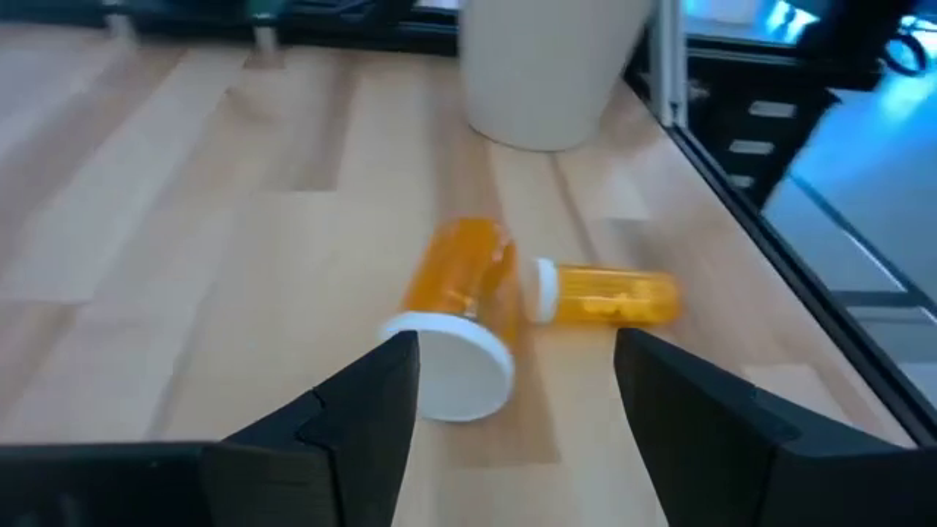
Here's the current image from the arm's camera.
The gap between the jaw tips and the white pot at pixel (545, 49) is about 21.3cm.
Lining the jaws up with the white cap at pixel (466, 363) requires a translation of 1.2cm left and 2.3cm down.
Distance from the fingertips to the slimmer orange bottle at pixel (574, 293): 9.1cm.
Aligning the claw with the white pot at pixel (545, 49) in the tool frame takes 3.0cm right and 8.0cm up.
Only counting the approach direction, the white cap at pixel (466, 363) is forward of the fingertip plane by 3.2cm.
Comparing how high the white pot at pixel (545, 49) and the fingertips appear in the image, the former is higher.
